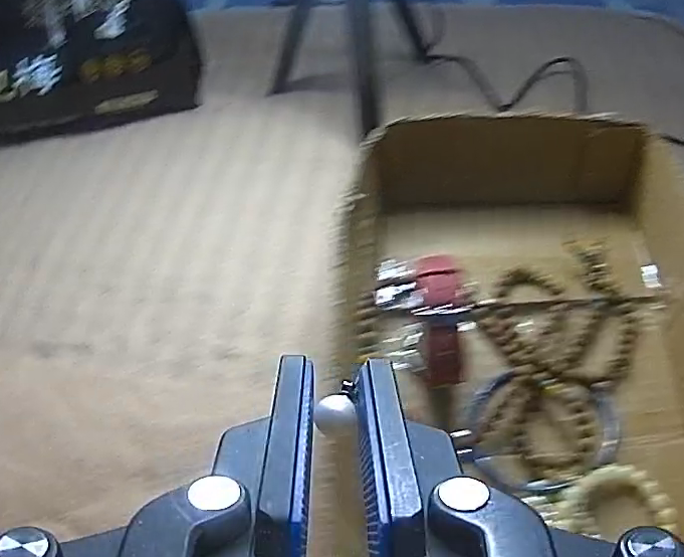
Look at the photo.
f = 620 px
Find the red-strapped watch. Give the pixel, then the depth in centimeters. 437,298, 26.1 centimeters
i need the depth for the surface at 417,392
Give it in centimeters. I'd estimate 29.6 centimeters.
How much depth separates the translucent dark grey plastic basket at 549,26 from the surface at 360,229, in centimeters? I can't see the translucent dark grey plastic basket here.
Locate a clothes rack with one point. I can't answer that: there isn't a clothes rack in the photo.
